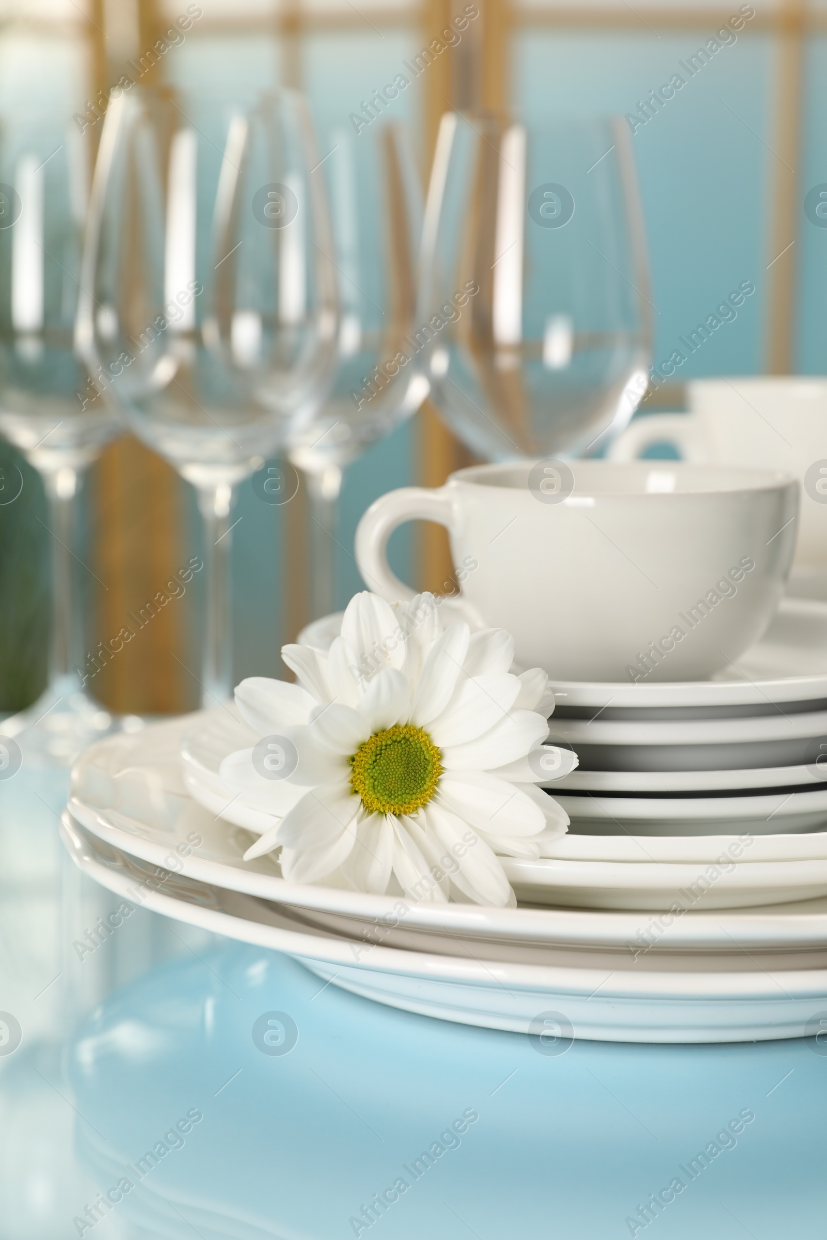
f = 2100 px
What's the z-distance of the white daisy flower from the camera?
Answer: The estimated depth of the white daisy flower from the camera is 48.0 centimetres.
Work out how far the wine glass stem located at 216,592 is from the camera's viewpoint.
Answer: The camera's distance to the wine glass stem located at 216,592 comes out to 75.7 centimetres.
What's the length of the vector from the wine glass stem located at 216,592 to the wine glass located at 212,296?
Answer: The wine glass stem located at 216,592 and the wine glass located at 212,296 sit about 11.3 centimetres from each other.
